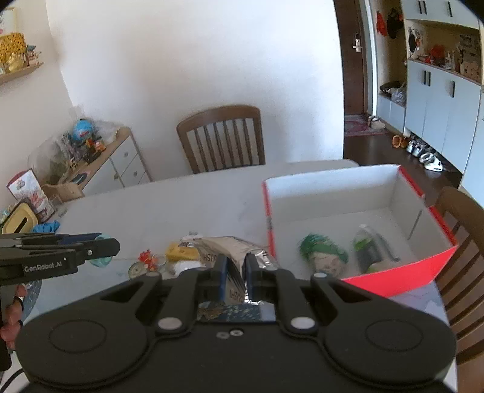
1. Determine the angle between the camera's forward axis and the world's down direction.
53°.
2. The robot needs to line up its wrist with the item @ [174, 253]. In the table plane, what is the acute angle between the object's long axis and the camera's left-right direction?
9°.
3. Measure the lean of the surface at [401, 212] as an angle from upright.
2°.
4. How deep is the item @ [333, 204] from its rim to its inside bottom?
10.4 centimeters.
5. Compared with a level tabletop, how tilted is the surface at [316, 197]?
87°.
